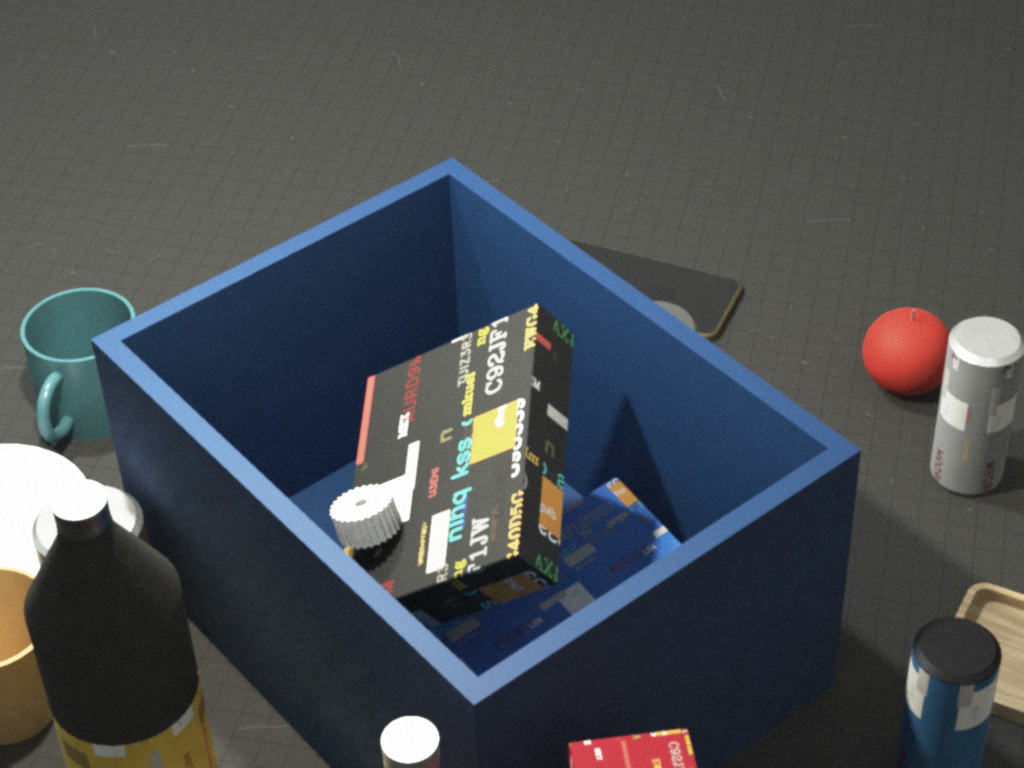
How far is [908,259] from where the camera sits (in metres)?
1.74

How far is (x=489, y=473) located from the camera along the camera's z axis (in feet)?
4.22

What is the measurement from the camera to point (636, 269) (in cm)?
172.7

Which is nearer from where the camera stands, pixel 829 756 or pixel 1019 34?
pixel 829 756

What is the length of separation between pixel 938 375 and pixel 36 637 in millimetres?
744

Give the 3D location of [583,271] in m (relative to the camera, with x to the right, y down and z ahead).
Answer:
(0.048, -0.075, 1.394)

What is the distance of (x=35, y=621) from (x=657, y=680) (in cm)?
36.5

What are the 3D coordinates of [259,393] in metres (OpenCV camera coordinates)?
(-0.178, 0.007, 1.469)

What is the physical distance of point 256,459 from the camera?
1503 millimetres

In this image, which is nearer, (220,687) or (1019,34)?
(220,687)

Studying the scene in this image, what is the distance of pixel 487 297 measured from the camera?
1.52 metres

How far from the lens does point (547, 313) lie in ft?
4.43

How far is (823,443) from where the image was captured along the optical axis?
4.149 feet

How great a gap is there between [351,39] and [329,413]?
600 millimetres

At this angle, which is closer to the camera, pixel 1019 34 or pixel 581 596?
pixel 581 596

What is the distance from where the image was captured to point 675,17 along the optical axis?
6.643 feet

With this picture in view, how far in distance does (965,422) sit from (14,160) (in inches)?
35.39
